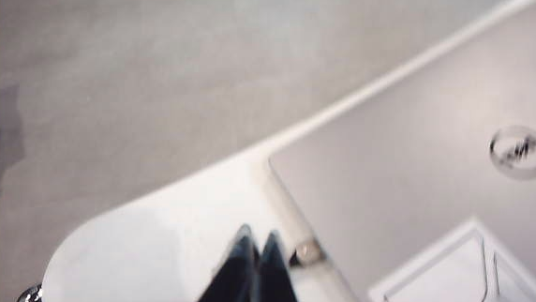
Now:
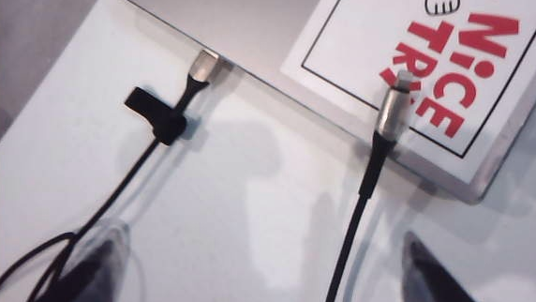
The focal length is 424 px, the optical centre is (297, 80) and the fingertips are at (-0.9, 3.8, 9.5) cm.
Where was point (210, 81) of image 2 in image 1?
[308, 265]
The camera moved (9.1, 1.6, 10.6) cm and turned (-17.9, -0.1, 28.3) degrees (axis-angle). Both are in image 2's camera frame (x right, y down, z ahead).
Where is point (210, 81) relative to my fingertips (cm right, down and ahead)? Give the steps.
Same point in image 1: (308, 265)
Lens distortion: small
Without the rotation = (308, 265) rotated by (17.9, 0.1, -28.3) degrees = (357, 102)
Parallax in x = 357 - 210 = 147 px
Pixels from centre = 357 - 297 = 60 px
Depth = (focal length * move right - pixels from centre * move ahead) / parallax = (424 * 9.1 - 60 * 10.6) / 147 = (3858.4 - 636) / 147 = 3222.4 / 147 = 21.9 cm
Right of the camera = (x - centre x) * depth / focal length = (210 - 297) * 21.9 / 424 = -4.5 cm
Down from the camera = (y - centre y) * depth / focal length = (81 - 80) * 21.9 / 424 = 0.1 cm
Offset = (right, down, depth) - fingertips = (-4.5, 0.1, 21.9) - (-0.9, 3.8, 9.5) = (-3.6, -3.7, 12.4) cm
Between the fingers? no
